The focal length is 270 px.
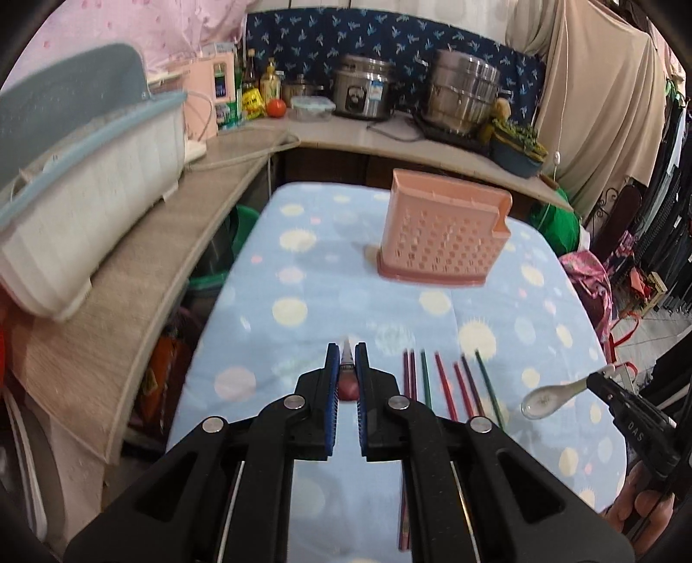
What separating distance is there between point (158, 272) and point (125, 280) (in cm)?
5.2

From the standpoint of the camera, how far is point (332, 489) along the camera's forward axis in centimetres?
19.9

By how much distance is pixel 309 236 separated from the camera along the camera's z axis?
0.442 m

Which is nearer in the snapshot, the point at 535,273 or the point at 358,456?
the point at 358,456

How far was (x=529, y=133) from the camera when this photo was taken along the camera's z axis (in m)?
0.650

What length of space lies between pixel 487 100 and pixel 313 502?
1143 millimetres

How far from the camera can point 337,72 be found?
0.775 meters

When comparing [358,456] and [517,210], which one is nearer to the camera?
[358,456]

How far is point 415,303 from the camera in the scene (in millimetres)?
366

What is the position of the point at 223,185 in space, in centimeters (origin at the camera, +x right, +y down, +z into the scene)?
(-21.9, -16.9, 41.5)

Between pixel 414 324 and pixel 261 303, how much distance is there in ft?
0.671

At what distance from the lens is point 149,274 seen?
0.869ft

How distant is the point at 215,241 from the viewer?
2.010 ft

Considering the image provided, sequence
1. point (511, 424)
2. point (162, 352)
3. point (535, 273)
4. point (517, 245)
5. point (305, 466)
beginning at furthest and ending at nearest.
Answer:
point (517, 245), point (535, 273), point (162, 352), point (511, 424), point (305, 466)

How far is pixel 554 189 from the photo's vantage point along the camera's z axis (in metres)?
0.813

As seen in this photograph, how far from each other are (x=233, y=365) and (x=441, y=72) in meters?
1.032

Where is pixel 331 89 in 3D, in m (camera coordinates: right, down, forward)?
(-0.073, -0.891, 1.007)

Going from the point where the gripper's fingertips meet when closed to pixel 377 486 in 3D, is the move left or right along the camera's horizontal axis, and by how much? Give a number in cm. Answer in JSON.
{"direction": "right", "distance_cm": 3.1}

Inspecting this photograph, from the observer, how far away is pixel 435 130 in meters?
0.821

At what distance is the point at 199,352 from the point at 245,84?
1.003 metres

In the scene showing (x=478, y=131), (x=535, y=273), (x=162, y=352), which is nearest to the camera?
(x=162, y=352)

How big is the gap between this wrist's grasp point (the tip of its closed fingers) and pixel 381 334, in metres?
0.205

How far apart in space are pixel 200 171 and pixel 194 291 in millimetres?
266

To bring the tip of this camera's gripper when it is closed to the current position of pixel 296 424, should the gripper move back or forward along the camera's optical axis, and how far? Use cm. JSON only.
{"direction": "back", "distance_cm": 6.1}

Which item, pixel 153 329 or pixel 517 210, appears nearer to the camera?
pixel 153 329

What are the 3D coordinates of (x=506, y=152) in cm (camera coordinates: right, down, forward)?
(57.3, -46.0, 74.9)

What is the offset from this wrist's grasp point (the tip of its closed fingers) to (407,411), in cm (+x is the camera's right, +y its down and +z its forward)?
(1.8, 0.3, -6.1)
